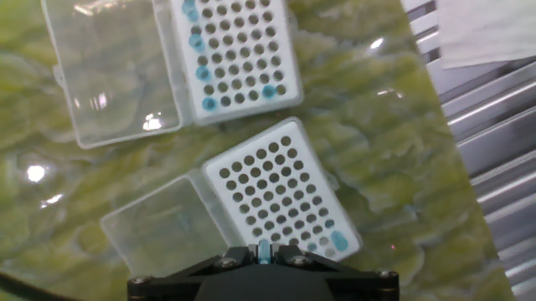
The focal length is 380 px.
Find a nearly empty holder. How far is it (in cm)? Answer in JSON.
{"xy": [280, 199], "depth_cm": 31.9}
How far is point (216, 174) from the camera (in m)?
0.325
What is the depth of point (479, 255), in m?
0.387
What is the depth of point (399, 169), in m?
0.376
